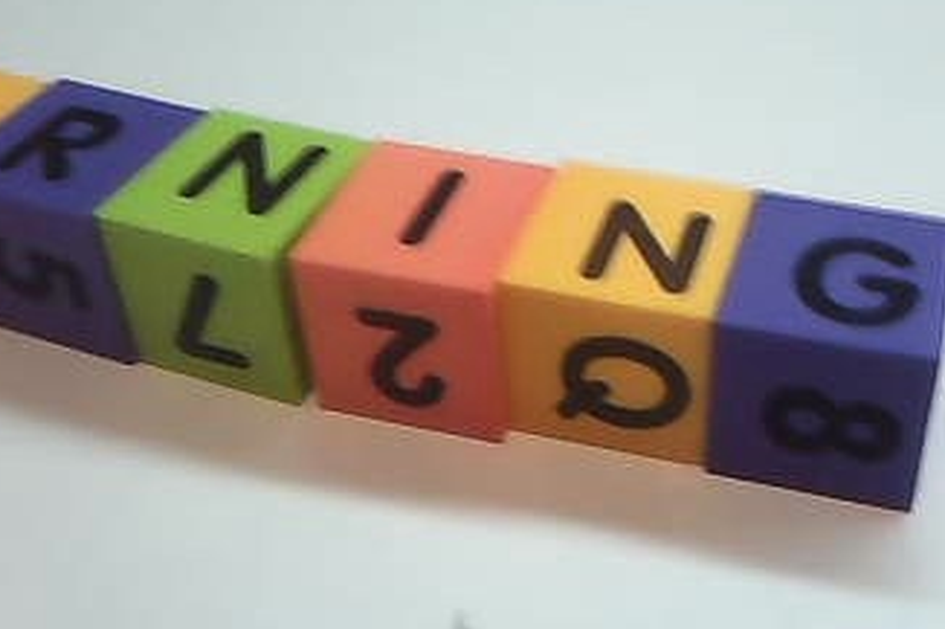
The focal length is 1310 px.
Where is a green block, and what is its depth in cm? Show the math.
Location: (201, 227)
Opposite edges: (184, 373), (247, 116)
Size in the image = √((247 - 184)² + (373 - 116)²) = 265 px
Physical size ≈ 6.9 cm
Depth = focal length · physical size / size in the image = 1310 · 6.9 / 265 = 34.1 cm
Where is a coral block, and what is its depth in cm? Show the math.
Location: (401, 259)
Opposite edges: (385, 418), (432, 150)
Size in the image = √((432 - 385)² + (418 - 150)²) = 272 px
Physical size ≈ 6.9 cm
Depth = focal length · physical size / size in the image = 1310 · 6.9 / 272 = 33.2 cm
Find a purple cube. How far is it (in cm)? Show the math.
Location: (839, 294)
Opposite edges: (801, 488), (852, 205)
Size in the image = √((852 - 801)² + (488 - 205)²) = 288 px
Physical size ≈ 6.9 cm
Depth = focal length · physical size / size in the image = 1310 · 6.9 / 288 = 31.4 cm
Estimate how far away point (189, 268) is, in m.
0.320
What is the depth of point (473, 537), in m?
0.307
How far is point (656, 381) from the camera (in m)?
0.308
